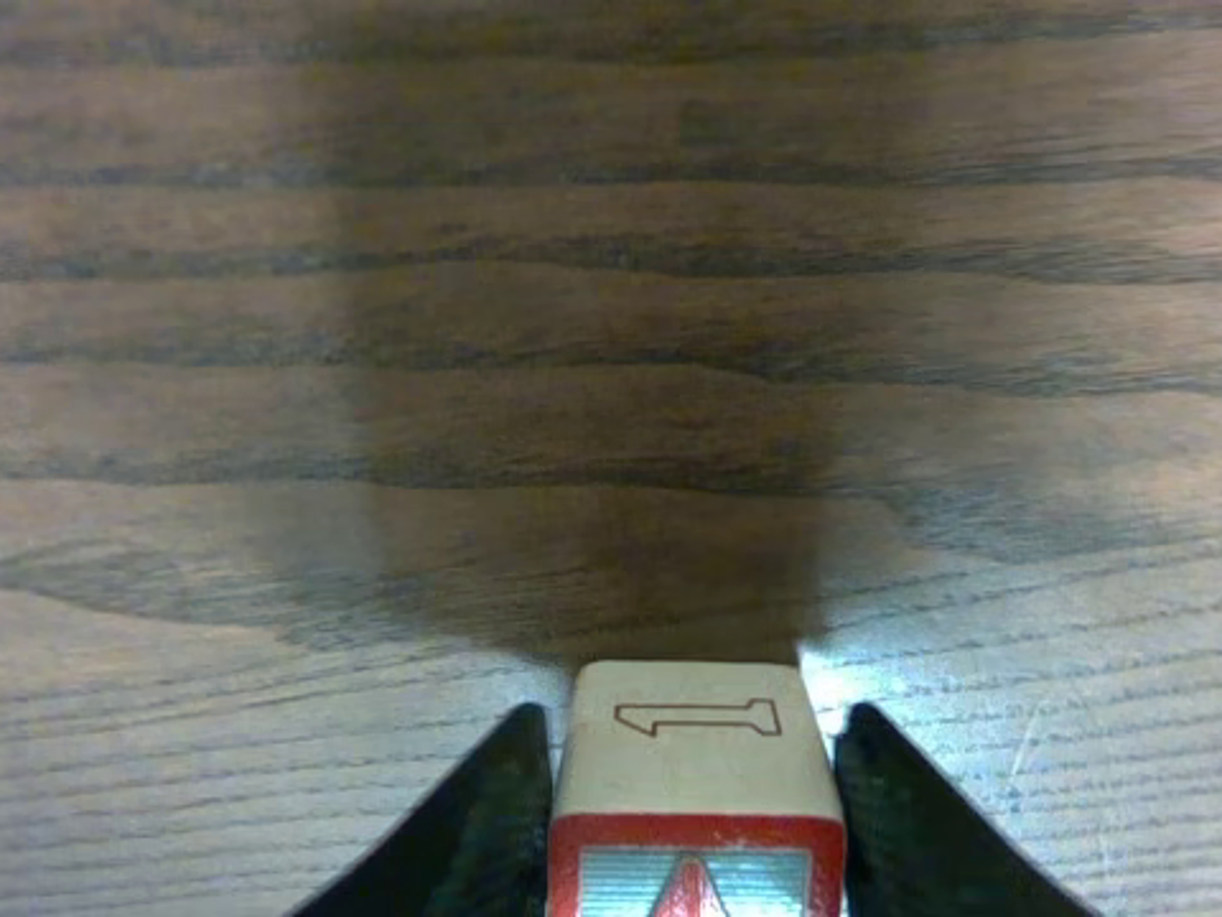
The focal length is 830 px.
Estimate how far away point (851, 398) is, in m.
0.100
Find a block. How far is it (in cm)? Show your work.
Position in the image: (698, 813)
Opposite edges: (558, 789), (836, 789)
Size in the image = 836 - 558 = 278 px
Actual size ~ 2.9 cm
Distance = focal length * actual size / size in the image = 830 * 2.9 / 278 = 8.7 cm
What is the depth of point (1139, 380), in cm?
10.1
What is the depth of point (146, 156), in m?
0.091
